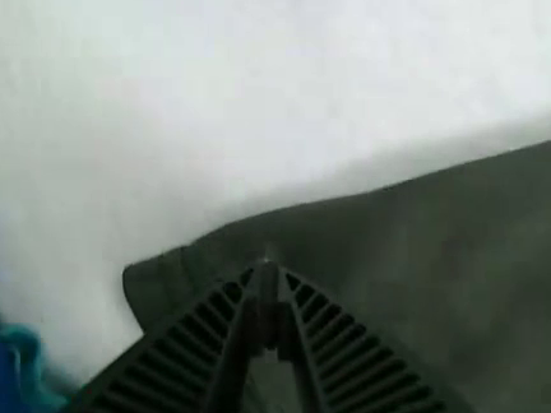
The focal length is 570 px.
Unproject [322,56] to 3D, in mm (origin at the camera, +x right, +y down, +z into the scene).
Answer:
(12, -39, 147)

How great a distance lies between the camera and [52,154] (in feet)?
0.529

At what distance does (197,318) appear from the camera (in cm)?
10.7

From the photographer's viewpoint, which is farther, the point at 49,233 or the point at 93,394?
the point at 49,233

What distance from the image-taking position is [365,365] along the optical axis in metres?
0.095

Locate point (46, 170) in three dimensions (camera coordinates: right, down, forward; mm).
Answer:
(-63, -10, 163)

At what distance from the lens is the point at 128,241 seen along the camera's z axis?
16.5 centimetres

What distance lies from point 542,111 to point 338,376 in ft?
0.302

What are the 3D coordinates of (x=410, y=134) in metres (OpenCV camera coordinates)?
(0.035, -0.019, 0.149)

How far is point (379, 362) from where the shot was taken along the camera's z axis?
9.6 centimetres

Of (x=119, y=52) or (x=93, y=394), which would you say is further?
(x=119, y=52)

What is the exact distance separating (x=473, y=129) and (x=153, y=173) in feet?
0.282

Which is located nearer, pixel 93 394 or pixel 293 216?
pixel 93 394

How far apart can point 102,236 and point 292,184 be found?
5.6 cm

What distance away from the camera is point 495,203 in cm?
14.3

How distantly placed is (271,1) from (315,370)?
9.4cm

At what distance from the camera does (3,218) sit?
16.7 cm

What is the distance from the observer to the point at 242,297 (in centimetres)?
11.6

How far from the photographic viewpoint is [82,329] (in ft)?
0.567

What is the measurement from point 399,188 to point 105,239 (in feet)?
0.273

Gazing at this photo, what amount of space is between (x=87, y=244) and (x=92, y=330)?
0.026 m
